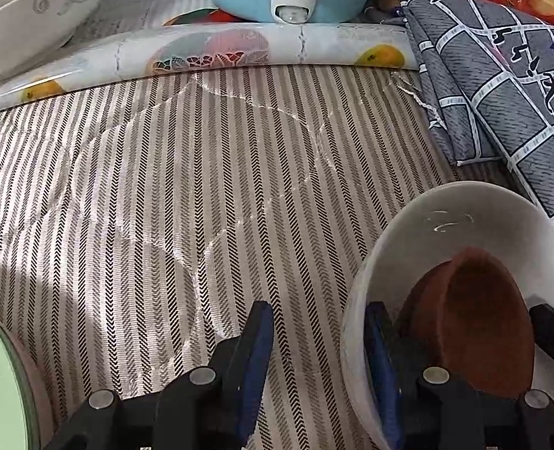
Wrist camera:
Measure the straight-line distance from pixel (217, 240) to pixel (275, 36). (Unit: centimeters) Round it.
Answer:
14 cm
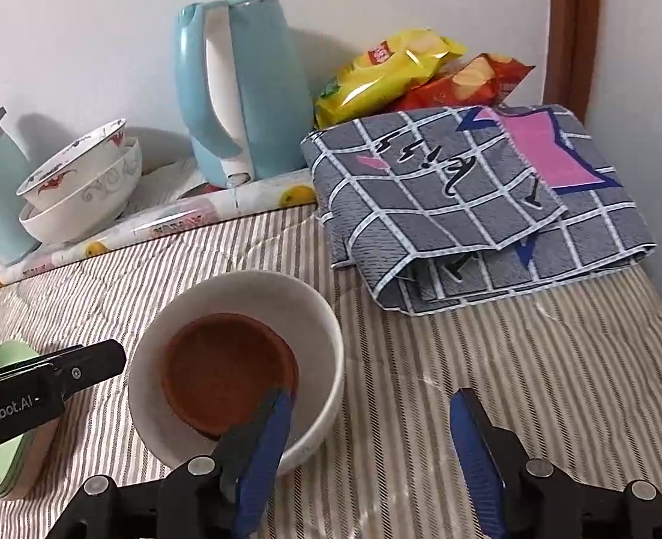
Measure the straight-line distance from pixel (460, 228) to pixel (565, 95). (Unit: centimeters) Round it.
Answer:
39 cm
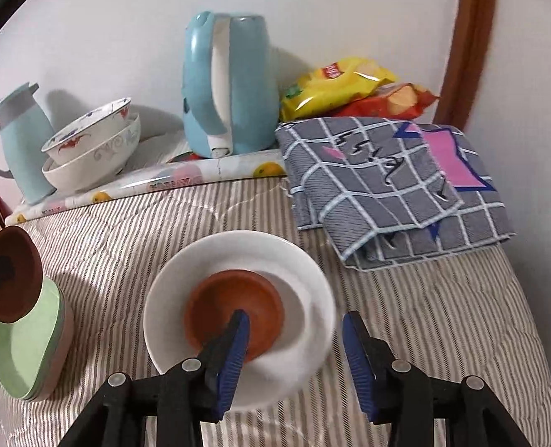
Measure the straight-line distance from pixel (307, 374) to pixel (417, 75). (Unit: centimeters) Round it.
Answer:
54 cm
